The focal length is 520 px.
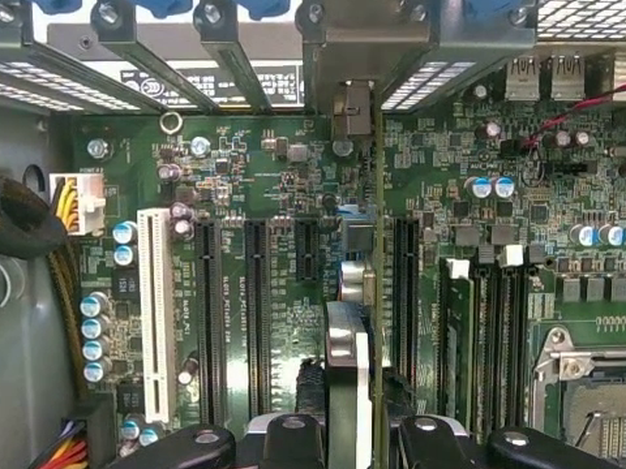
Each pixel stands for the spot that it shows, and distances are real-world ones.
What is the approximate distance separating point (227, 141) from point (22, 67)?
9.7cm

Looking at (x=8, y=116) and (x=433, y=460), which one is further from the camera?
(x=8, y=116)

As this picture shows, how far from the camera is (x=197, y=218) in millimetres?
213

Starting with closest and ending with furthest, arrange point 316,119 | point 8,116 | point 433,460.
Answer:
point 433,460 < point 8,116 < point 316,119

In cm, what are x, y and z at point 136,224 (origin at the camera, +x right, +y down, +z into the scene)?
(-7.2, -0.4, 21.2)

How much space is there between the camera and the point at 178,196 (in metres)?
0.211

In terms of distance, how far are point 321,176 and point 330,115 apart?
25mm

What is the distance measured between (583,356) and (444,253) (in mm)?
76

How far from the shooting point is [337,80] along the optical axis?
148 millimetres

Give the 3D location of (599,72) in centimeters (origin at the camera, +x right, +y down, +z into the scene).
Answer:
(10.8, -6.1, 18.9)

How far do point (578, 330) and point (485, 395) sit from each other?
0.049 m

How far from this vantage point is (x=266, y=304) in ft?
0.711

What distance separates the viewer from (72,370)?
219 mm

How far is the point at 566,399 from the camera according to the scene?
0.726 feet

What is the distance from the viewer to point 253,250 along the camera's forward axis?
21.4cm

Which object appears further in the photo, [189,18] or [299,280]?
[299,280]

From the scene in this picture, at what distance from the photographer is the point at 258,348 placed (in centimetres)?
21.9
